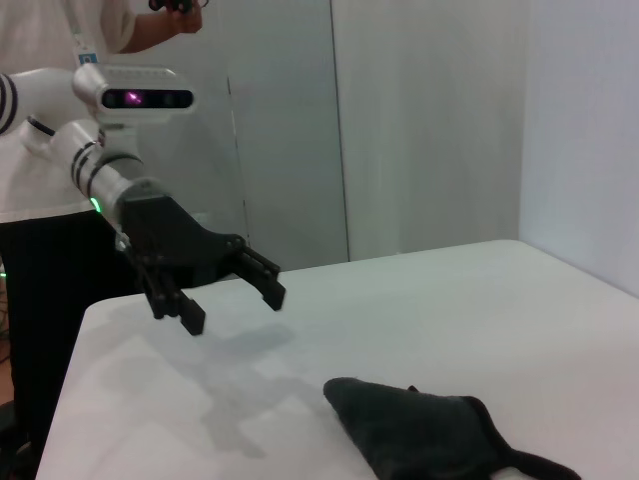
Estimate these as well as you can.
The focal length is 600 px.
Is there a rag in view?
Yep.

Report the depth value at pixel (597,350).
Approx. 0.57 m.

